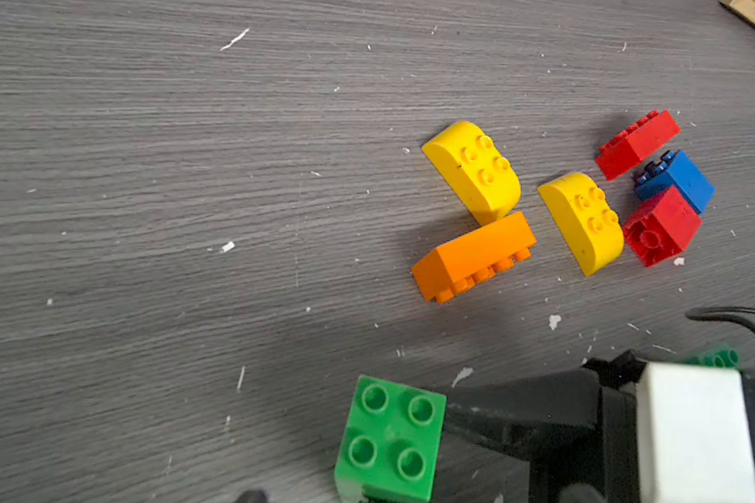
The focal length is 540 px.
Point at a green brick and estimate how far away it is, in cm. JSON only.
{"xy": [390, 452], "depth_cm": 17.4}
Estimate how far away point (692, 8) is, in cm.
56.9
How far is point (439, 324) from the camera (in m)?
0.289
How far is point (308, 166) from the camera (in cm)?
29.2
